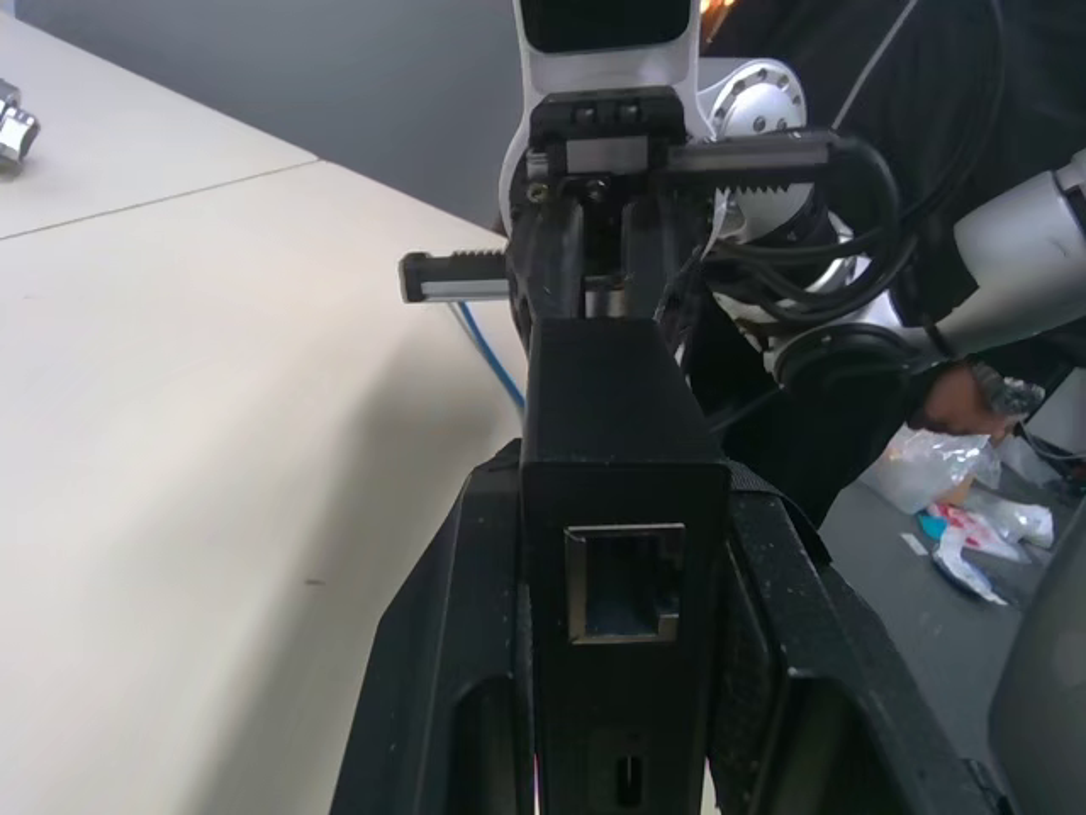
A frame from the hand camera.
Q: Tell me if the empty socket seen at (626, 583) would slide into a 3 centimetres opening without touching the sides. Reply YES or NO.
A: YES
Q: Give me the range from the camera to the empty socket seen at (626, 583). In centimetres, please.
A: ~6.7 centimetres
